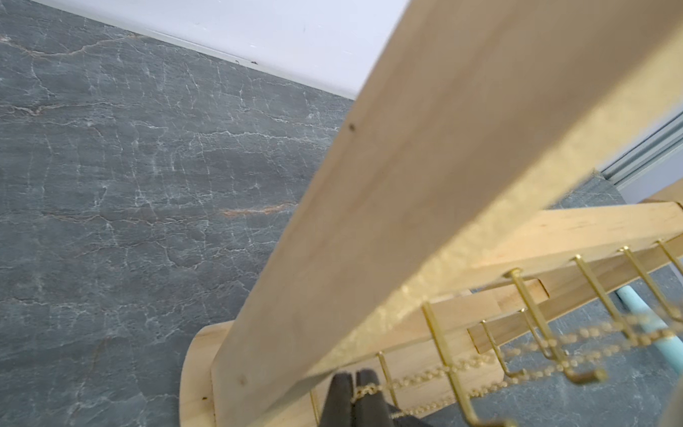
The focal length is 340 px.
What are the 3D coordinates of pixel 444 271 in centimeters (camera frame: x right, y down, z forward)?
(2.0, 1.0, 6.5)

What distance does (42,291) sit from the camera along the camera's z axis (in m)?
0.204

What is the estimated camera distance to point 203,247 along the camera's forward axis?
0.843 ft

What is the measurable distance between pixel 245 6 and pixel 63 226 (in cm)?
28.3

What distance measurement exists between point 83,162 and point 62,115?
0.158ft

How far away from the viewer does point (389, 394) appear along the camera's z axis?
243 millimetres

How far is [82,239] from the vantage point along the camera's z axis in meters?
0.227

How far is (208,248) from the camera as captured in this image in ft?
0.846

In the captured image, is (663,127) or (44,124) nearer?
(44,124)

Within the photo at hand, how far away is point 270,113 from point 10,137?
20.6 centimetres

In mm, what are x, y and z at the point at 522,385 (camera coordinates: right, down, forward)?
(162, 144, 308)

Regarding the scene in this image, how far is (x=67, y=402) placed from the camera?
0.184 m

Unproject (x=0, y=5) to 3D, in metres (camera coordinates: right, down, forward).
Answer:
(-0.302, -0.172, 0.296)

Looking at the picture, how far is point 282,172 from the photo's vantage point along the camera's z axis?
326mm

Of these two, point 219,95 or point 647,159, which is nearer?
point 219,95

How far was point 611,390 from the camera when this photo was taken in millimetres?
350

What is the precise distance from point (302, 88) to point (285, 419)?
32.4cm

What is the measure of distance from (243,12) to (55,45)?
181mm

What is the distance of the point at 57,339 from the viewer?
0.195m

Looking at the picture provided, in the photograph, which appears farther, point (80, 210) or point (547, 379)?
point (547, 379)

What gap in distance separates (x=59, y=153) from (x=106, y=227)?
6.9 cm

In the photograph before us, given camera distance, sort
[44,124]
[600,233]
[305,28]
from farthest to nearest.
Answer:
[305,28]
[44,124]
[600,233]

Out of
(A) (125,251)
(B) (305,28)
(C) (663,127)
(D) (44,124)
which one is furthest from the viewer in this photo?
(C) (663,127)
